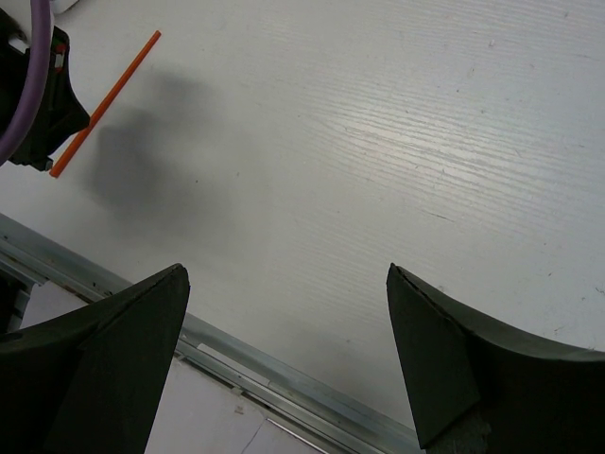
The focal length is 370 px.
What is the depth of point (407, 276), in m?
0.128
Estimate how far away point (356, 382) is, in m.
0.287
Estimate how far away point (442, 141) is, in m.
0.272
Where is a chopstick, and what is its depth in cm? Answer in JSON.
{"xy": [106, 102], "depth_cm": 37.2}
